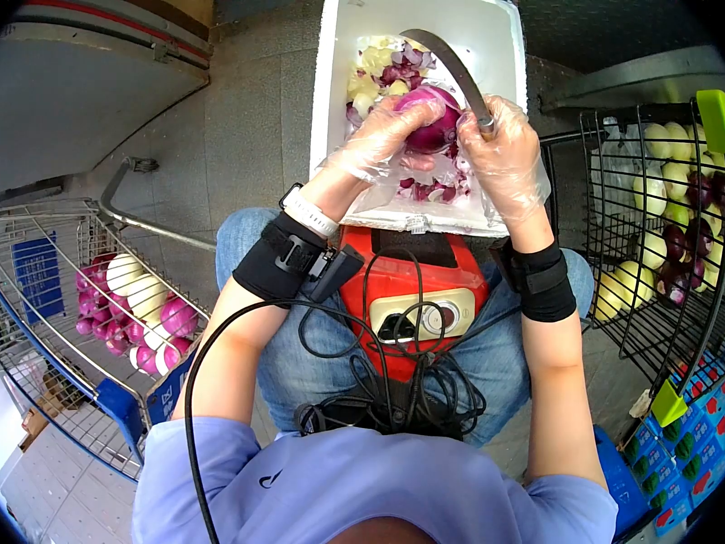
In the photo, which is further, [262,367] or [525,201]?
[262,367]

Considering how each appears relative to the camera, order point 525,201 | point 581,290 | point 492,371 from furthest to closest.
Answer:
point 492,371 > point 581,290 > point 525,201

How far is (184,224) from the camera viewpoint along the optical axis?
3.033 feet

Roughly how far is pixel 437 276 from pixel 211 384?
1.228ft

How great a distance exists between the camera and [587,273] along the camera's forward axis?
0.973 ft

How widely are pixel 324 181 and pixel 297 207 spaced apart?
36 millimetres

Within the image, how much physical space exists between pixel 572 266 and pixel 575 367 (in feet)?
0.455

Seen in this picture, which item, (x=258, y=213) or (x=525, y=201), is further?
(x=258, y=213)

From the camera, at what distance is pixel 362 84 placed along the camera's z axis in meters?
0.677

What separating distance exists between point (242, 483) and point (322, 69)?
65.5cm

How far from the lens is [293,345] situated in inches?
13.84

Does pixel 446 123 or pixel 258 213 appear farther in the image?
pixel 258 213

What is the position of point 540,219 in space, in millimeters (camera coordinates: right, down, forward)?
(176, -51, 231)

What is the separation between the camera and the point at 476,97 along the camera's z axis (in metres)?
0.183

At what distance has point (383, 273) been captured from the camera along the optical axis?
562 mm

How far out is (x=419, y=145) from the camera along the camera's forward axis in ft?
0.853

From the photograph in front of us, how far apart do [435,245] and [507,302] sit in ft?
1.918

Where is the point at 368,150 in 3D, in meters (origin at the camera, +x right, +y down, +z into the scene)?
(0.006, -0.110, 0.235)

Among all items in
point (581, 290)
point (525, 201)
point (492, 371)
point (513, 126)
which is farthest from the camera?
point (492, 371)

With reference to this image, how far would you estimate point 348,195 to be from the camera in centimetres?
26.7

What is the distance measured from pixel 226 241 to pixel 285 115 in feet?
2.161

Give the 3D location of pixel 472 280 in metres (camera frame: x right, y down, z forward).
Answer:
(0.189, 0.016, 0.453)

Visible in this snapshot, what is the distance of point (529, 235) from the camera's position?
0.239 metres
